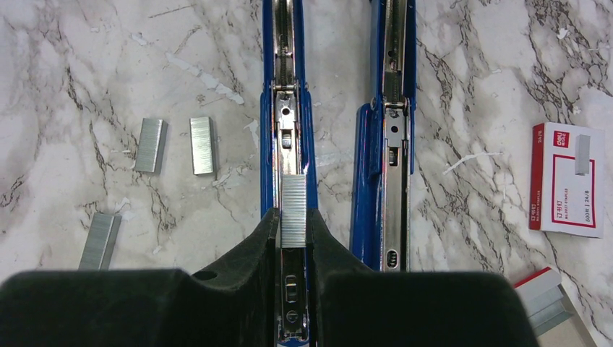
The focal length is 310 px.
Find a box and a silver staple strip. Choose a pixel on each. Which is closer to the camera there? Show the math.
Box: at (567, 194), depth ~ 19.0 cm
Silver staple strip: at (292, 181), depth ~ 15.0 cm
Depths: 15.0 < 19.0
Answer: silver staple strip
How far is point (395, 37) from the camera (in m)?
0.184
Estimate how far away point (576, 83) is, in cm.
21.1
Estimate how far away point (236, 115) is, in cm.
20.0
